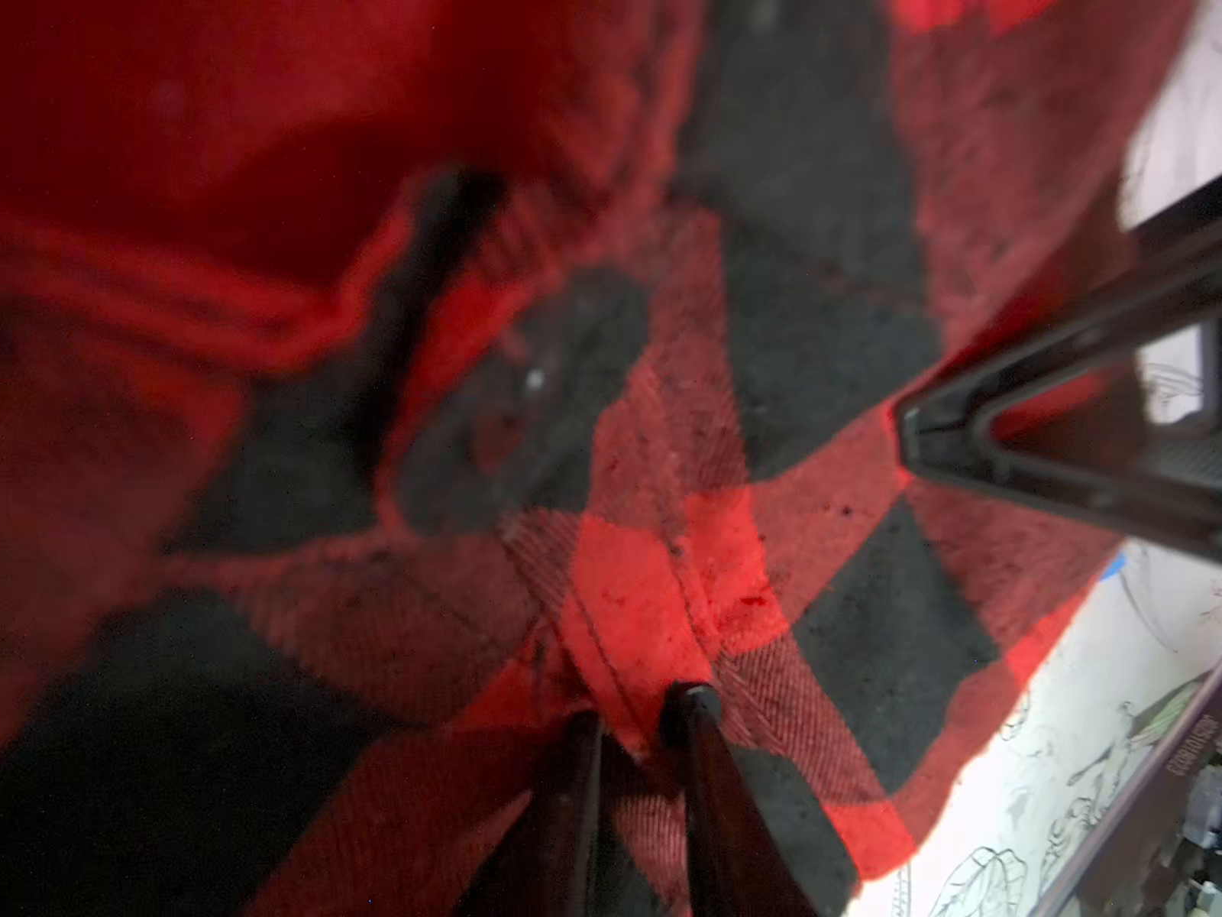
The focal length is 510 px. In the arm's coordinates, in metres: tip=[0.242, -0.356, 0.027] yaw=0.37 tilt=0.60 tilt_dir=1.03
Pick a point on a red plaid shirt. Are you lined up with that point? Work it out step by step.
Red plaid shirt: pixel (652, 572)
Where the gripper would land if lowered straight down: (640, 723)
Error right in the picture: about 0.002 m
Error up in the picture: about 0.028 m
Picture right, in the arm's axes = (cos(yaw), sin(yaw)) = (cos(0.37), sin(0.37)) = (0.932, 0.362)
Picture up, in the arm's axes = (-sin(yaw), cos(yaw)) = (-0.362, 0.932)
Move = error right * picture right + error up * picture up = 0.002 * (0.932, 0.362) + 0.028 * (-0.362, 0.932) = (-0.008, 0.027) m
Target = tip + move = (0.242, -0.356) + (-0.008, 0.027) = (0.234, -0.329) m
Length of the move = sqrt((-0.008)^2 + 0.027^2) = 0.028 m
Lined up (within 0.02 m)? 0.028 >= 0.02, so no
